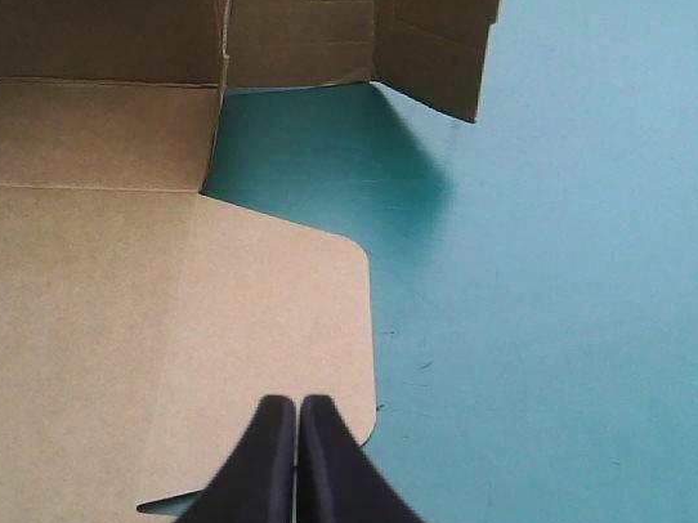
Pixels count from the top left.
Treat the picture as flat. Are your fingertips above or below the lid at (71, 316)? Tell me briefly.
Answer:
The fingertips appear below the lid at (71, 316) in the picture.
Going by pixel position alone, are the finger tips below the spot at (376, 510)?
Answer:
No.
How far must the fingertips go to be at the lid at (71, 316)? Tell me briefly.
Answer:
I estimate 21.6 centimeters.
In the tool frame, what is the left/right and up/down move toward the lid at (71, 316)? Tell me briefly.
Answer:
Move the gripper 10.7 centimeters left and 5.6 centimeters down.
